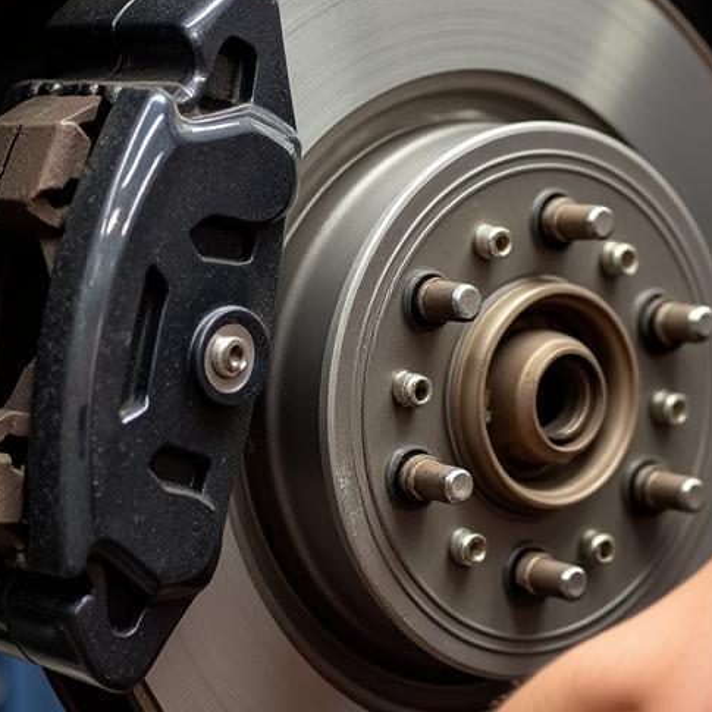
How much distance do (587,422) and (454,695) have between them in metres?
0.13

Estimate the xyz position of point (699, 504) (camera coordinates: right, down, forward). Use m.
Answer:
(0.14, 0.06, 0.75)

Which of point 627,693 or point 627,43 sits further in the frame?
point 627,43

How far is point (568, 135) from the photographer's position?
72 cm

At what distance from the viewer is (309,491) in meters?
0.67

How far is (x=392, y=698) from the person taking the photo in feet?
2.43

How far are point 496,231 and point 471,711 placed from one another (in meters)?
0.21

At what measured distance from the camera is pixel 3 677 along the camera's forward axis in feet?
9.20

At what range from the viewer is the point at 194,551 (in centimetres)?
59

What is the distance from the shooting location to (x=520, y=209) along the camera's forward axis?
0.71 meters

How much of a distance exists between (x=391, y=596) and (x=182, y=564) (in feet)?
0.36

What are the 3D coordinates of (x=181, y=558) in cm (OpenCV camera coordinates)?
(-6, 7, 59)

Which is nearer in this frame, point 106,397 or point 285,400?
point 106,397

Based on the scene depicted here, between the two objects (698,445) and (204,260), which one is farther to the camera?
(698,445)

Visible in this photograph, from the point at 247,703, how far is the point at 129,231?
0.21 metres

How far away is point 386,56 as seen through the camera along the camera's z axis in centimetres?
70

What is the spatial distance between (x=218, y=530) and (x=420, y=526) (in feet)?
0.35

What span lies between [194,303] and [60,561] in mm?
92

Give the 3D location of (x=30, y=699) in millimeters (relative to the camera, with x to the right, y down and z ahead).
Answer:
(-506, 532, 2855)

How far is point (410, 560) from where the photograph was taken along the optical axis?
678 millimetres

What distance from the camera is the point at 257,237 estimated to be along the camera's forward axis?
2.00 feet
